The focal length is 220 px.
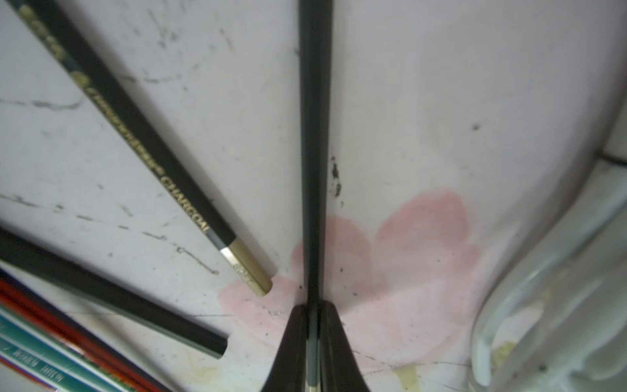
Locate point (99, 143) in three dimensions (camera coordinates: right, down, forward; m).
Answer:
(-0.060, -0.013, 0.063)

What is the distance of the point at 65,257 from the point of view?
82 millimetres

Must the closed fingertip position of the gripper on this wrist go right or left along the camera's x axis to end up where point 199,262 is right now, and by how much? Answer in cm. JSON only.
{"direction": "left", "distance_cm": 4.3}

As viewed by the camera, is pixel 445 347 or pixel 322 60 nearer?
pixel 322 60

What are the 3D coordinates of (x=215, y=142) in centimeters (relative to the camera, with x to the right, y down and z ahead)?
(-2.7, -1.3, 6.3)

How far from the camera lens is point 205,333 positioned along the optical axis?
99 mm

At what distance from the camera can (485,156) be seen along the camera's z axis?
6.5 cm

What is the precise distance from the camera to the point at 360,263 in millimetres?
84

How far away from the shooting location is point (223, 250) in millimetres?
72

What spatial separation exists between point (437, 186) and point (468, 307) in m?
0.06

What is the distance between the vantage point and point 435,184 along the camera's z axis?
69 mm

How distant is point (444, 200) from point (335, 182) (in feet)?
0.12

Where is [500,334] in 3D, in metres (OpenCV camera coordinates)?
(0.089, 0.062, 0.103)

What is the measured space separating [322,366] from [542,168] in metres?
0.10

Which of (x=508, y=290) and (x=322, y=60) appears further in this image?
(x=508, y=290)

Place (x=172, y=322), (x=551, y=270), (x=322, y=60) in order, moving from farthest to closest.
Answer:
(x=172, y=322), (x=551, y=270), (x=322, y=60)

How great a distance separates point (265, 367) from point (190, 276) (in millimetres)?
68

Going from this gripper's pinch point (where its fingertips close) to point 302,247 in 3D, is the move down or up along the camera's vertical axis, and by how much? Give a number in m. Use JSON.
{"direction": "up", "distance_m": 0.032}

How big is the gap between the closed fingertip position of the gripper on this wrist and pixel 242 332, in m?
0.04

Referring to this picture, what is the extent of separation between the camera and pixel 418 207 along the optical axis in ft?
0.24

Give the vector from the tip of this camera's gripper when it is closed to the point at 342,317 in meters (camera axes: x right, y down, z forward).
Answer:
(0.014, 0.002, 0.004)

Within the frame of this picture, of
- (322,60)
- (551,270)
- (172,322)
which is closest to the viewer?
(322,60)

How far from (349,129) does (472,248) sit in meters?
0.06

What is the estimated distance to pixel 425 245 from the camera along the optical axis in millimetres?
80

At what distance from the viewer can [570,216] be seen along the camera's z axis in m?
0.07

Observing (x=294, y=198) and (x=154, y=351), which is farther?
(x=154, y=351)

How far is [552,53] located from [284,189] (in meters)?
0.08
